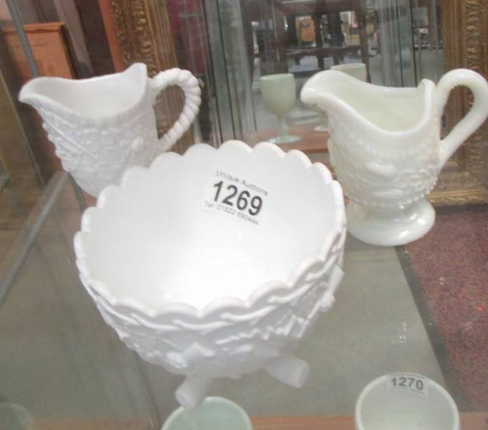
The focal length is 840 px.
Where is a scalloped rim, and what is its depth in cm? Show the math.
Pixel: (226, 299)
Opposite edges: (79, 274), (344, 209)
Size in pixels = √((344 - 79)² + (274 - 209)²) = 273 px
True size ≈ 10.8 cm
Distance from the camera = focal length · true size / size in pixels = 840 · 10.8 / 273 = 33.2 cm
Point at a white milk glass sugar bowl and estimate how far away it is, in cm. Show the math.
Pixel: (216, 259)
Opposite edges: (92, 294), (343, 227)
Size in pixels = √((343 - 92)² + (294 - 227)²) = 260 px
True size ≈ 12.7 cm
Distance from the camera = focal length · true size / size in pixels = 840 · 12.7 / 260 = 41.0 cm
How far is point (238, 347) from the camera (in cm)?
33.5
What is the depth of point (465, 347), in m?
0.435
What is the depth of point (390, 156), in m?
0.439
